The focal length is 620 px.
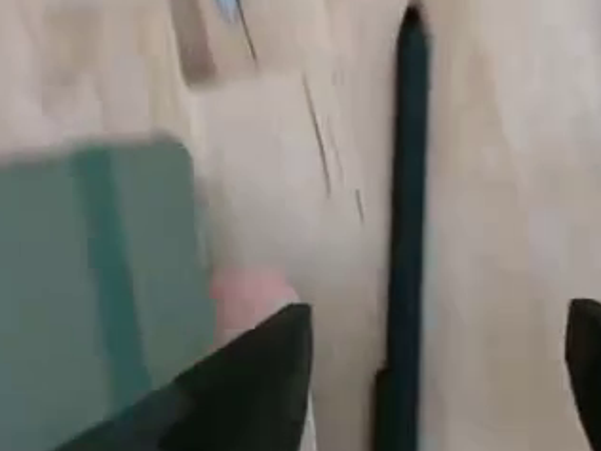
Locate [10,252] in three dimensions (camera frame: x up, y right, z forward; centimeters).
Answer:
(-0.6, -6.4, 14.8)

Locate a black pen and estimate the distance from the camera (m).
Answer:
[402, 254], 0.168 m

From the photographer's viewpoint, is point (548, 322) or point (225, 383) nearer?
point (225, 383)

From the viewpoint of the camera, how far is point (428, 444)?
0.164m

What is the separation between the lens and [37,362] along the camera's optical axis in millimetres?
144

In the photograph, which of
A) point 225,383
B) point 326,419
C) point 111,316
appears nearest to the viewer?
point 225,383

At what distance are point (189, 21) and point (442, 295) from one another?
10.5 cm

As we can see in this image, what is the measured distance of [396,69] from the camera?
0.175m

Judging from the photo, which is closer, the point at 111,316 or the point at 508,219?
the point at 111,316

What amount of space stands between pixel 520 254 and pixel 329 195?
0.056 meters

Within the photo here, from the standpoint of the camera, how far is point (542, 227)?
16.9cm

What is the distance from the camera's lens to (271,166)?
17.4 centimetres

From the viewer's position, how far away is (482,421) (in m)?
0.164

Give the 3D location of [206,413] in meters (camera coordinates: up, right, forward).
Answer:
(-0.020, -0.010, 0.067)

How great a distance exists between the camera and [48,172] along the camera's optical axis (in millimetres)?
149

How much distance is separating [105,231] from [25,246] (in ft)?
0.058

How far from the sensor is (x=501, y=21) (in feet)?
0.577
